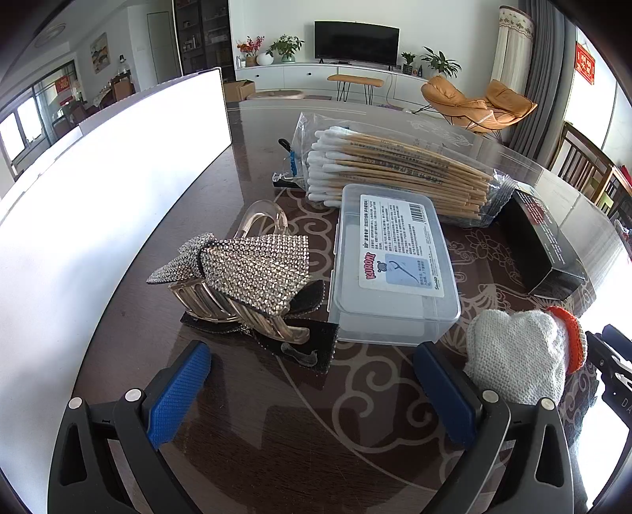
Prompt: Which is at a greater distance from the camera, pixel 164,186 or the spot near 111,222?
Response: pixel 164,186

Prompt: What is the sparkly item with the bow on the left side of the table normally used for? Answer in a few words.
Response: Holding hair in place

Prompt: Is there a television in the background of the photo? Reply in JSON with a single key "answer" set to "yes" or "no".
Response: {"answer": "yes"}

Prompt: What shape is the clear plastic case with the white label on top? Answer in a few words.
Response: Rectangular with rounded corners

